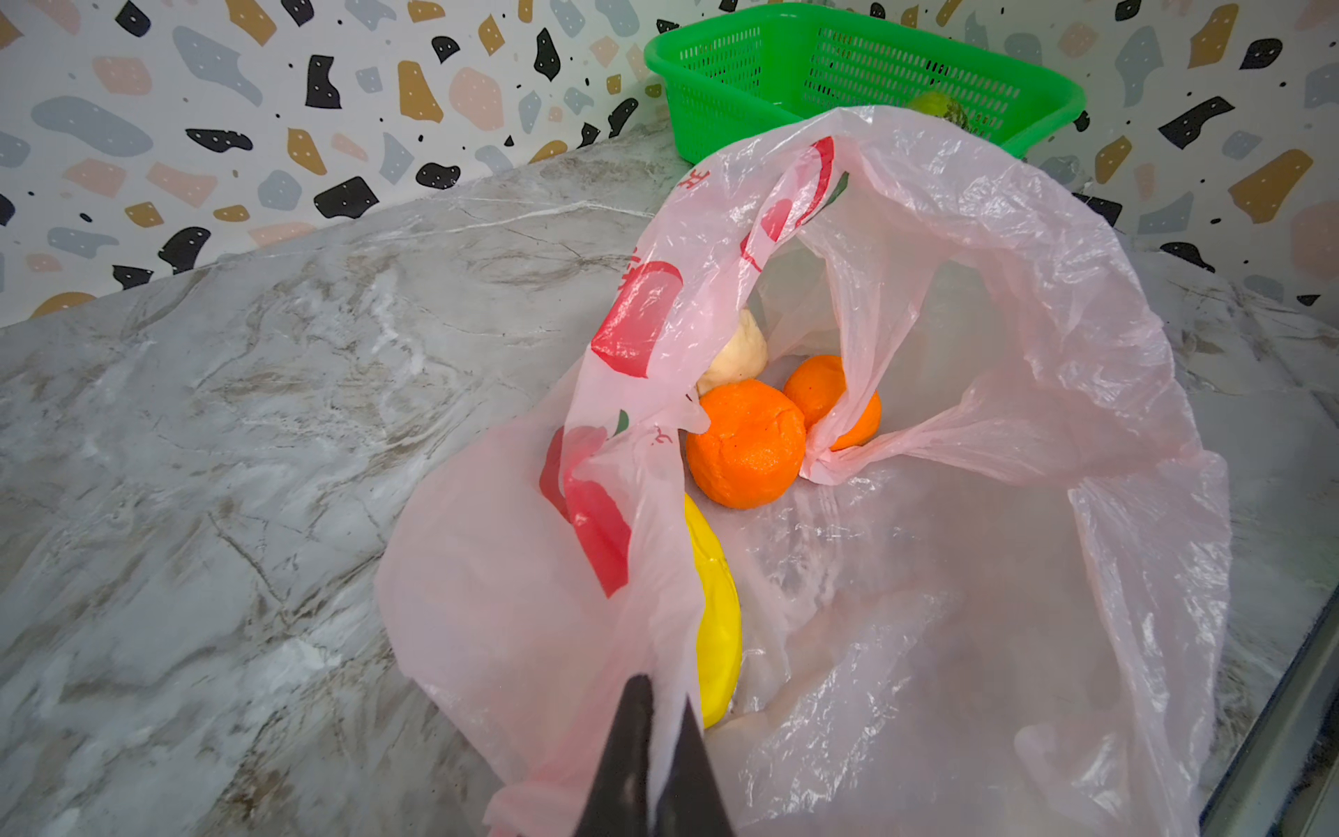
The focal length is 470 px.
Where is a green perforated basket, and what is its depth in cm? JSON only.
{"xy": [760, 68], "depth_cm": 59.0}
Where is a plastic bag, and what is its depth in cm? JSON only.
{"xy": [927, 545], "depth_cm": 27.9}
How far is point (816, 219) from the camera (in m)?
0.206
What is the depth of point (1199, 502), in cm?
16.2
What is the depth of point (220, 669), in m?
0.245
